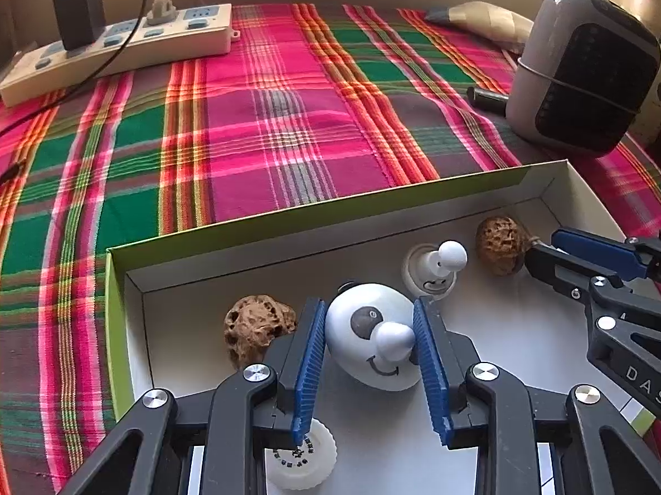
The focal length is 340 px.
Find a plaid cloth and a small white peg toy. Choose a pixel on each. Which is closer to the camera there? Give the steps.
Plaid cloth: pixel (341, 101), depth ≈ 23.4 cm
Small white peg toy: pixel (431, 269), depth ≈ 13.7 cm
Compare the depths: 13.7 < 23.4
Answer: small white peg toy
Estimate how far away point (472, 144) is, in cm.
23.3
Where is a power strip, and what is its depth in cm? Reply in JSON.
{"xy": [199, 30], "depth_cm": 23.1}
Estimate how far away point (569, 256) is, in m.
0.143
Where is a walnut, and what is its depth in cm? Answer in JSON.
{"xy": [258, 319], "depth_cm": 10.6}
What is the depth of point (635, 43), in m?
0.164
